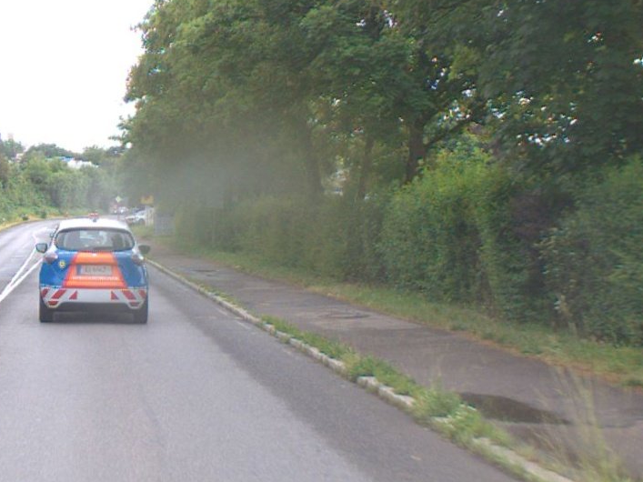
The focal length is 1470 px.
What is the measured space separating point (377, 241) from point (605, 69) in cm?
1455

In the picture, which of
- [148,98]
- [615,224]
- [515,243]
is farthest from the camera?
[148,98]

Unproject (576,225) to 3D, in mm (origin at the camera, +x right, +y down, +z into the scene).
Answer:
(3255, -192, 19666)

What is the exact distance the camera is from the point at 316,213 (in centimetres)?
4118

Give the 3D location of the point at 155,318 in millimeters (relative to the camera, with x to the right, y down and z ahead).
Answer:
(-2641, 1178, 23234)

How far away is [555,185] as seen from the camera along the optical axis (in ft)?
70.0

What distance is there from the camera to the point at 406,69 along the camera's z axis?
3063 centimetres

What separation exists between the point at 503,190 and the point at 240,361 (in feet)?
23.4

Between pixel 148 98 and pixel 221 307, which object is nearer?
pixel 221 307

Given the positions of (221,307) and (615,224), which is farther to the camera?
(221,307)

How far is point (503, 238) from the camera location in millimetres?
22655

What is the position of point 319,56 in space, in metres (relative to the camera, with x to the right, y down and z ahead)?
(-0.06, -4.06, 34.23)

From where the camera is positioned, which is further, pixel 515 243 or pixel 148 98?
pixel 148 98

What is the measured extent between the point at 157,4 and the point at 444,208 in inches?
1483

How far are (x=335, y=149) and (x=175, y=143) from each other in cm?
1955

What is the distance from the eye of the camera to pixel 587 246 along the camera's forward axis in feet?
64.2

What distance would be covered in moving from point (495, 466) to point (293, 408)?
298cm

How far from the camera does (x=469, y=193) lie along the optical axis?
25.6 metres

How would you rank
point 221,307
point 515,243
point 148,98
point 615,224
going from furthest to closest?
point 148,98
point 221,307
point 515,243
point 615,224

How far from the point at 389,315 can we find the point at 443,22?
15.8ft

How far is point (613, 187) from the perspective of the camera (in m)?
18.4

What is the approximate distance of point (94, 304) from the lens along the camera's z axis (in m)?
21.6

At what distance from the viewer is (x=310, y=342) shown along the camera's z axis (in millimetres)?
18139
